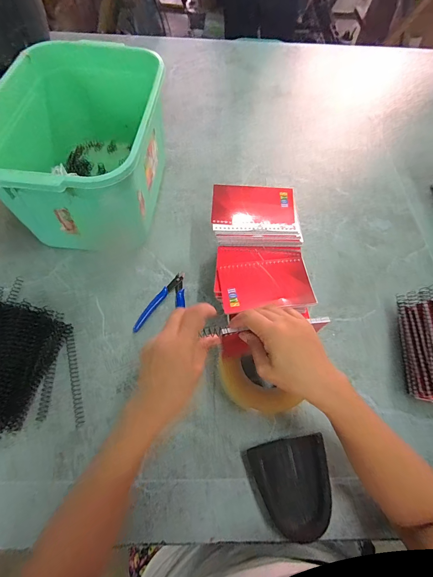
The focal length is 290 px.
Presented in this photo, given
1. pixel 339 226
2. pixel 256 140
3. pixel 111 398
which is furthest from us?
pixel 256 140

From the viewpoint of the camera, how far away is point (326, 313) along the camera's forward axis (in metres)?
0.497

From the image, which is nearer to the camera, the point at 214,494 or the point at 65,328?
the point at 214,494

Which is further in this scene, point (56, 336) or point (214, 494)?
point (56, 336)

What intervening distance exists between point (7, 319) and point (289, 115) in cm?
77.3

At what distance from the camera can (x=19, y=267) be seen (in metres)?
0.531

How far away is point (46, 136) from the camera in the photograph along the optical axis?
1.887 ft

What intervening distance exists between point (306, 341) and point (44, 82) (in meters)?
0.643

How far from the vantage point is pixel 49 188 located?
36.5 cm

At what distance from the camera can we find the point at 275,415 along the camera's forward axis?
42.4cm

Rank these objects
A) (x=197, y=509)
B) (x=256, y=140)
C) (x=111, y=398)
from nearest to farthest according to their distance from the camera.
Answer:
(x=197, y=509) < (x=111, y=398) < (x=256, y=140)

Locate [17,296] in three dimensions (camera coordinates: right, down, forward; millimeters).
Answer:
(-320, 14, 472)

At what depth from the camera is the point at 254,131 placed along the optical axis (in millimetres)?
720

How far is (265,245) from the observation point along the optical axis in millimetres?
460

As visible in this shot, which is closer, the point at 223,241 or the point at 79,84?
the point at 223,241

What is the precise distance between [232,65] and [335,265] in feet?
2.304

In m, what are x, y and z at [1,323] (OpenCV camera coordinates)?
(-0.326, 0.054, 0.444)

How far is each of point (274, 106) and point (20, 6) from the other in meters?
0.672

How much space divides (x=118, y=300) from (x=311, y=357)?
33.5cm

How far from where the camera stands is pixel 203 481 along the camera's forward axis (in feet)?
1.273

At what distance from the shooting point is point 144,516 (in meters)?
0.367

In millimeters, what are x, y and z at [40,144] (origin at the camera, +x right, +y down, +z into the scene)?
(-338, -278, 565)

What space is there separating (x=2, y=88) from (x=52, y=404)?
49.8 centimetres
